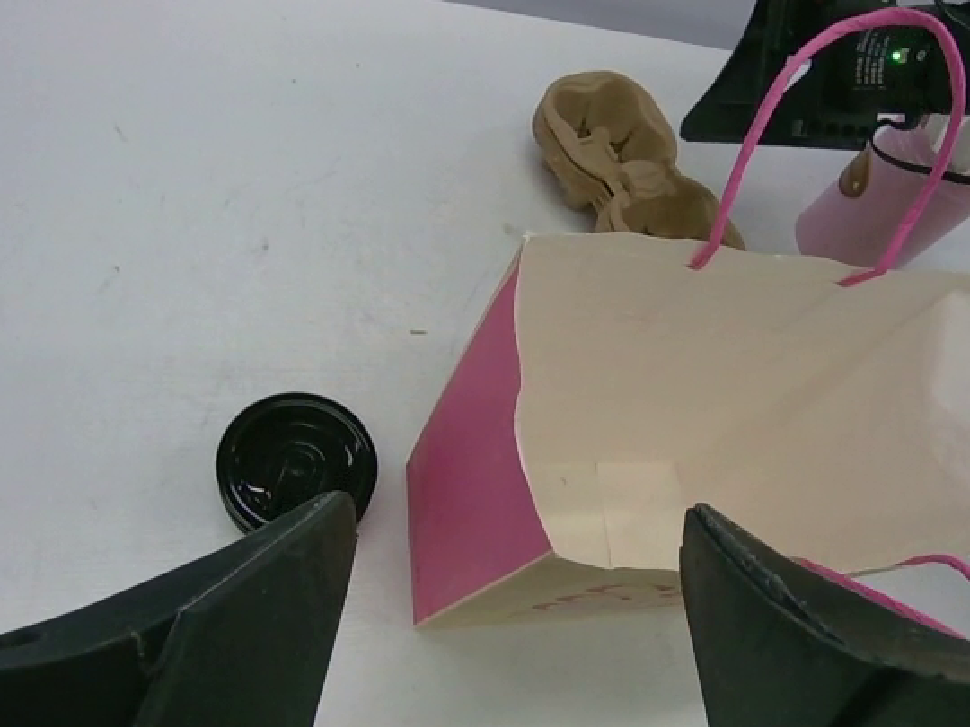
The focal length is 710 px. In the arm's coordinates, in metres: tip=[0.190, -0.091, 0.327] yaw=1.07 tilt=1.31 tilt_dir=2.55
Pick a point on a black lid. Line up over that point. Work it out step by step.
Black lid: pixel (293, 449)
Spot straight below the gripper: (366, 658)
Error right in the picture ≈ -0.058 m
Error up in the picture ≈ 0.113 m
Picture right, in the arm's axes = (cos(yaw), sin(yaw)) = (cos(1.07), sin(1.07)) = (0.480, 0.877)
Picture up, in the arm's axes = (-sin(yaw), cos(yaw)) = (-0.877, 0.480)
Move = error right · picture right + error up · picture up = -0.058 · (0.480, 0.877) + 0.113 · (-0.877, 0.480) = (-0.127, 0.003) m
Goal = tip + move = (0.190, -0.091) + (-0.127, 0.003) = (0.063, -0.088) m
Length of the move = √((-0.127)² + 0.003²) = 0.127 m
Already lined up (within 0.02 m)? 0.127 ≥ 0.02, so no
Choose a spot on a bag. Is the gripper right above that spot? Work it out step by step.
Bag: pixel (636, 383)
Spot straight below the gripper: (366, 658)
Error right in the picture ≈ 0.117 m
Error up in the picture ≈ 0.136 m
Picture right, in the arm's axes = (cos(yaw), sin(yaw)) = (cos(1.07), sin(1.07)) = (0.480, 0.877)
Picture up, in the arm's axes = (-sin(yaw), cos(yaw)) = (-0.877, 0.480)
Move = error right · picture right + error up · picture up = 0.117 · (0.480, 0.877) + 0.136 · (-0.877, 0.480) = (-0.063, 0.168) m
Goal = tip + move = (0.190, -0.091) + (-0.063, 0.168) = (0.127, 0.077) m
Length of the move = √((-0.063)² + 0.168²) = 0.179 m
Lined up (within 0.02 m)? 0.179 ≥ 0.02, so no
